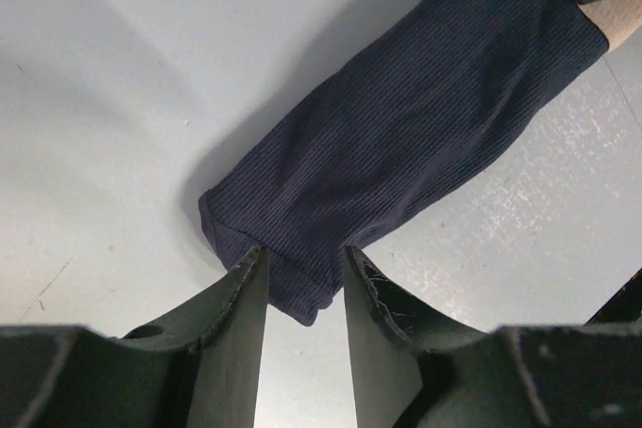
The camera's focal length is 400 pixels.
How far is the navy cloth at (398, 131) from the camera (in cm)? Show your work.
True size: about 8.2 cm
Endpoints: (342, 68), (451, 190)
Size in the image = sqrt((451 - 342)^2 + (190 - 68)^2) = 164 px
Depth = focal length * true size / size in the image = 400 * 8.2 / 164 = 20.0 cm
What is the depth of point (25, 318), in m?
0.206
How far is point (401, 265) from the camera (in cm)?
24.8
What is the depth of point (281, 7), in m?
0.188
